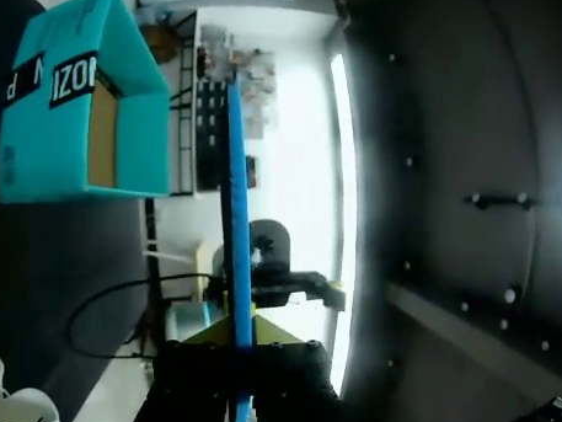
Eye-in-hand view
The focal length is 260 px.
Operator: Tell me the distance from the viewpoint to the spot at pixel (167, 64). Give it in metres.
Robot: 2.83 m
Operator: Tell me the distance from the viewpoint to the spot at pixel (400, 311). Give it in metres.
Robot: 3.04 m
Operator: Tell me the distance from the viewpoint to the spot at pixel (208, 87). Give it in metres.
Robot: 2.55 m
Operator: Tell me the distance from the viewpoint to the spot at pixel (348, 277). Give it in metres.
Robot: 2.94 m
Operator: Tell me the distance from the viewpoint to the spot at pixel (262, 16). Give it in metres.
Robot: 2.67 m
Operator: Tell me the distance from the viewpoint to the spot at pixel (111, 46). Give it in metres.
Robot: 0.32 m
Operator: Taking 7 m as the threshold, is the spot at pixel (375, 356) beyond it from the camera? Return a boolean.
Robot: false
